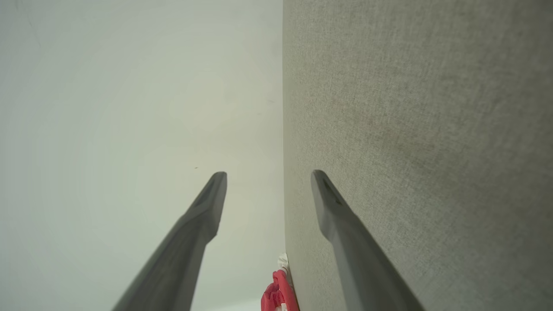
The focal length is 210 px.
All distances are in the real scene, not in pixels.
What's the length of the vector from the spot at column 496, row 32 to the spot at column 488, row 272? A rough figure will do. Around 98 millimetres
Let me know the depth of the spot at column 488, row 272. A rough figure will do. Around 91 millimetres
Please tell me the depth of the spot at column 412, row 197 as seen from the camera. A rough figure will do. Around 123 millimetres
Distance between the spot at column 90, row 33 and the spot at column 412, row 197 please
A rough figure will do. Around 666 millimetres
Measure the spot at column 404, row 52 to the spot at column 467, row 21, straight line. A rough figure will do. Around 31 millimetres
